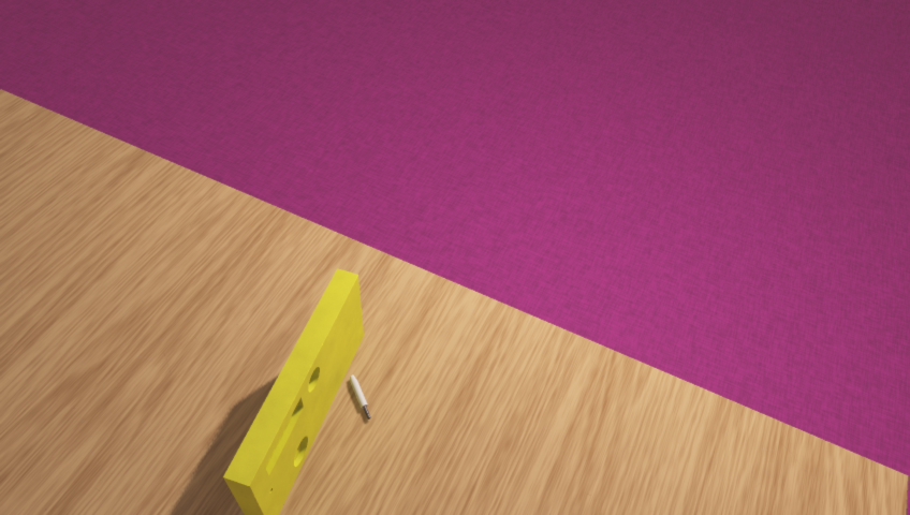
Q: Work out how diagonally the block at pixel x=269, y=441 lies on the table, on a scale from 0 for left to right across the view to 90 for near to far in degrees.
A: About 72°
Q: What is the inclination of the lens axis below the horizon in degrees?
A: About 51°
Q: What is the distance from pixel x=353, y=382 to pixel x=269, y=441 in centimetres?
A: About 16 centimetres
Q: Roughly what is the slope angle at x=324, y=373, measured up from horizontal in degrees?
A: About 90°
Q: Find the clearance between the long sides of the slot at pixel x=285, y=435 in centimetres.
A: About 2 centimetres
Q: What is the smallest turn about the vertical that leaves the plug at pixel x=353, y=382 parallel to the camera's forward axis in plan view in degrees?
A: About 29°
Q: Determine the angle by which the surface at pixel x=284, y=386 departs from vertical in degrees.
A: About 90°
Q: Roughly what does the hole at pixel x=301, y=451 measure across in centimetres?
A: About 3 centimetres
